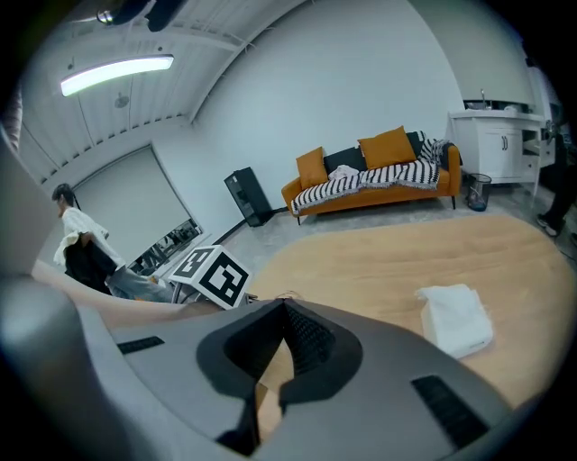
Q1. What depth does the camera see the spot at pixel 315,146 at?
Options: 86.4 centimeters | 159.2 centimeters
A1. 159.2 centimeters

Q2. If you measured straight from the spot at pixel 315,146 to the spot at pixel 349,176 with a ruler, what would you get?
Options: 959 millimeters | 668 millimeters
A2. 668 millimeters

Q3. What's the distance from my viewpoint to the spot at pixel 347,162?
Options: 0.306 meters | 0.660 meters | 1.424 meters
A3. 1.424 meters

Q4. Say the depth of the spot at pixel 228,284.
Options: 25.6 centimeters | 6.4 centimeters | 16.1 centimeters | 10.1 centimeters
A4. 16.1 centimeters

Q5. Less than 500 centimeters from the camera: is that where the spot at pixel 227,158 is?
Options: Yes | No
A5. Yes

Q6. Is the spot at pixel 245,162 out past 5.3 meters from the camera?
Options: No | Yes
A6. No

